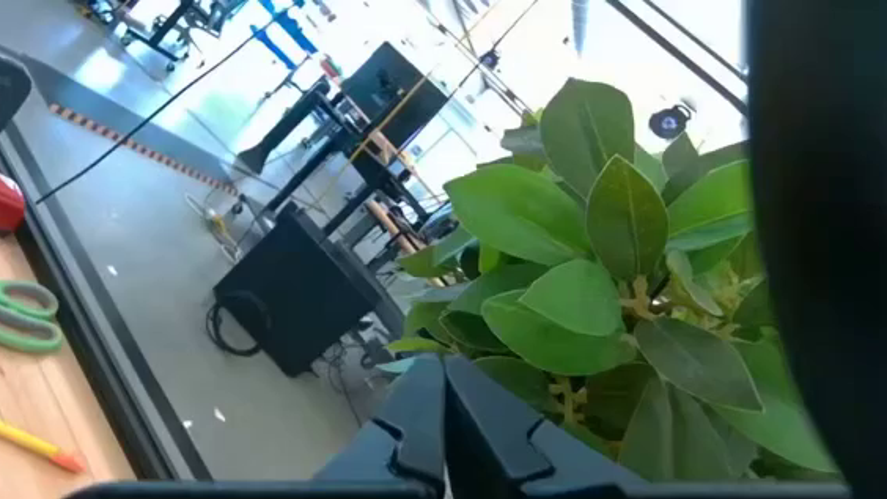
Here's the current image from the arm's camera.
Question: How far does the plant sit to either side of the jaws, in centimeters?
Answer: right: 4.4 cm

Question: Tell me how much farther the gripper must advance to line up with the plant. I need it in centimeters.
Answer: 2.9 cm

